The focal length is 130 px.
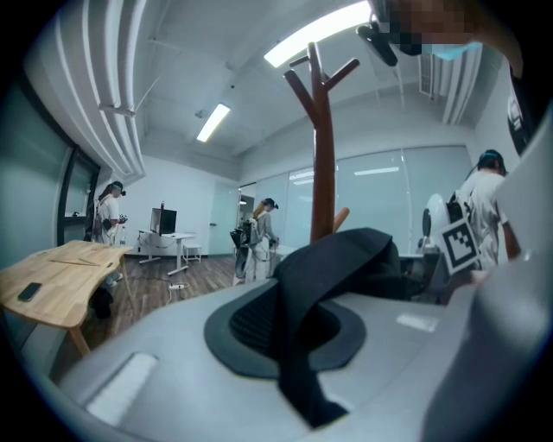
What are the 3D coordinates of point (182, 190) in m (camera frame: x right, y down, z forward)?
(-2.639, -0.782, 3.117)

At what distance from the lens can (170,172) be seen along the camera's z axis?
9.312ft

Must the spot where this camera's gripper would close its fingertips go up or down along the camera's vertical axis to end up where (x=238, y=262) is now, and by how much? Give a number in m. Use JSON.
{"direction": "down", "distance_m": 0.641}

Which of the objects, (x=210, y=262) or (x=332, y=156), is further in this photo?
(x=210, y=262)

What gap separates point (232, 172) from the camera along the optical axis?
4254mm

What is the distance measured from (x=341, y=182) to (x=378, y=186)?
625mm

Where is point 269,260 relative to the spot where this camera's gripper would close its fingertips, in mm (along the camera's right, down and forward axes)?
(-146, 611, 1895)

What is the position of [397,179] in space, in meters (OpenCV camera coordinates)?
(1.833, -0.594, 1.553)

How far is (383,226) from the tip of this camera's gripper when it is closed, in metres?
2.215

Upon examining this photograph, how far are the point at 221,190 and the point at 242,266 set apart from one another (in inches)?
116.06

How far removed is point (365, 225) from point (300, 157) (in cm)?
203.1

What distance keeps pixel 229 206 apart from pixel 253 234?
2711mm

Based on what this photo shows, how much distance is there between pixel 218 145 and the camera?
3675 mm

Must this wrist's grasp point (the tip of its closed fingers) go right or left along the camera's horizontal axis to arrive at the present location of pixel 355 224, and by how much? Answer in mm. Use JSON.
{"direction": "right", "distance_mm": 1258}

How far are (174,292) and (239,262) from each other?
3.969 ft

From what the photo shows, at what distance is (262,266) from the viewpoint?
6.336 feet

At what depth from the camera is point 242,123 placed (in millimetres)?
2716

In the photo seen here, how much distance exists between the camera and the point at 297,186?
279.5 cm

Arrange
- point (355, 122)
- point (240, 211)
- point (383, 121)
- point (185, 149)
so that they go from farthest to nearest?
point (240, 211) > point (185, 149) > point (355, 122) > point (383, 121)

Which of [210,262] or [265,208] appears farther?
[210,262]

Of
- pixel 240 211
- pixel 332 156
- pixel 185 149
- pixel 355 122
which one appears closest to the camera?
pixel 332 156

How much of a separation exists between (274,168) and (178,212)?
2.875 metres

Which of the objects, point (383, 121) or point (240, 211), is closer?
point (383, 121)

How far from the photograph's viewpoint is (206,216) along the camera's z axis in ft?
11.887

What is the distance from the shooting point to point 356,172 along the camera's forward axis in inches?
78.70

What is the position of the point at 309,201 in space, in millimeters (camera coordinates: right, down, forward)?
(638, -339, 2555)

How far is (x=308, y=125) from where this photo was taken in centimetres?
275.4
